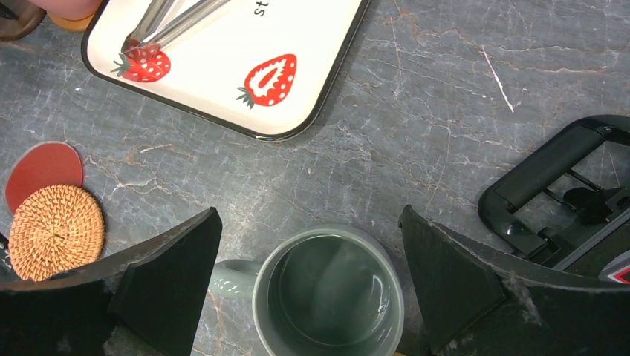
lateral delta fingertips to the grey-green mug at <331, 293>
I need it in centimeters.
1.7 cm to the right
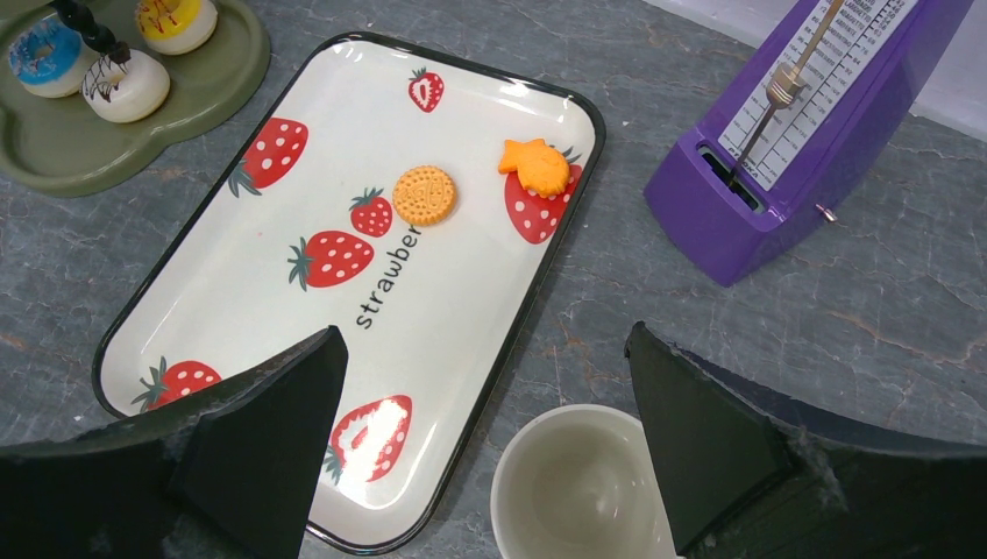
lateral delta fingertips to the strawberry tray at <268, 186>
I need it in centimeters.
17.7 cm to the left
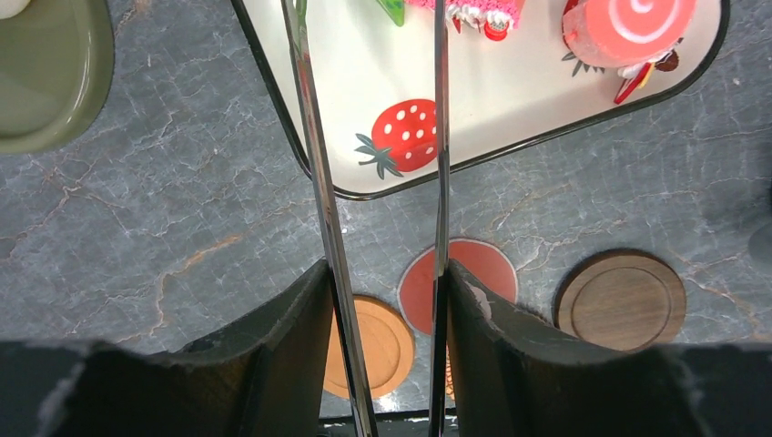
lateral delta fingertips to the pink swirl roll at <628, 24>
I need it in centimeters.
12.7 cm to the right
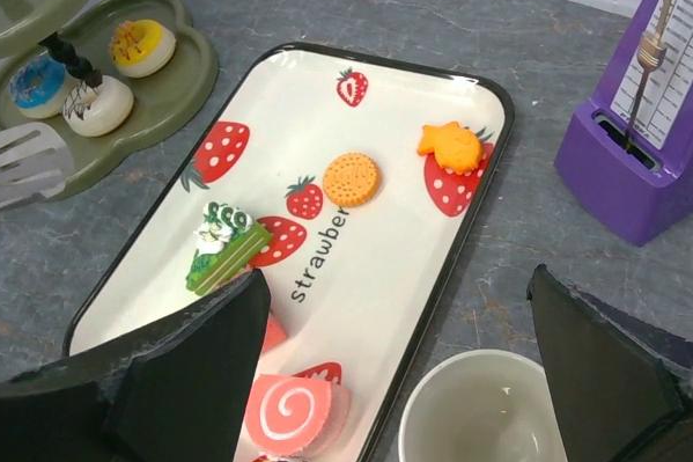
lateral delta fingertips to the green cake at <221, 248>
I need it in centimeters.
13.5 cm to the left
